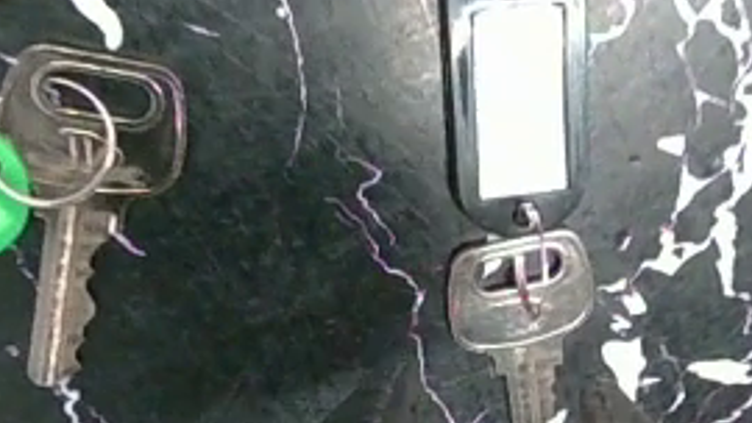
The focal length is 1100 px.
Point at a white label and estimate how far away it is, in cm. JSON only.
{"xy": [519, 34], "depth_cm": 16.4}
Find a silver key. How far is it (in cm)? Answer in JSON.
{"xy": [519, 290], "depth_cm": 18.4}
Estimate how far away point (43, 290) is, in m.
0.161
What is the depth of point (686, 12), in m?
0.172
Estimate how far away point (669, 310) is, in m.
0.195
